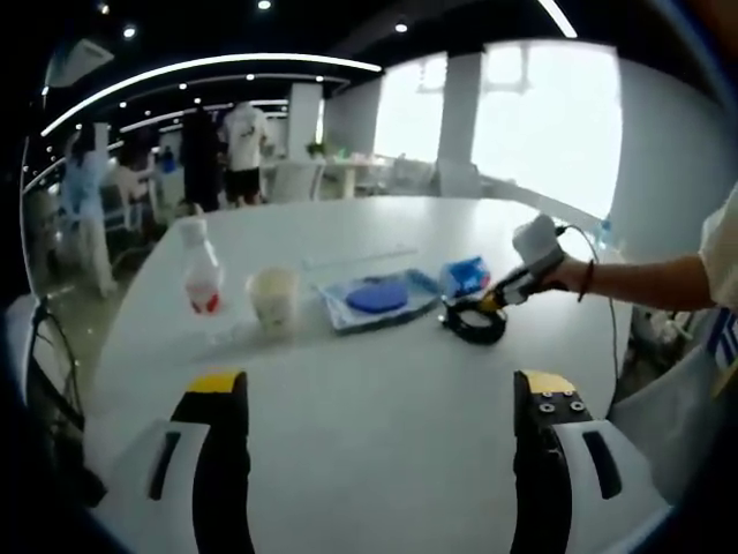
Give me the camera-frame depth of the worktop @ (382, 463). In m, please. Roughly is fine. about 0.18 meters
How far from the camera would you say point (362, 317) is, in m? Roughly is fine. about 0.36 meters
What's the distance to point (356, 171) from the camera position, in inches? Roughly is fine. about 136 inches
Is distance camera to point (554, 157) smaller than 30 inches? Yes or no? no
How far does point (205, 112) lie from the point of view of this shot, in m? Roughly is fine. about 1.64 meters
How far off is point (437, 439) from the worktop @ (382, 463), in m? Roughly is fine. about 0.06 meters
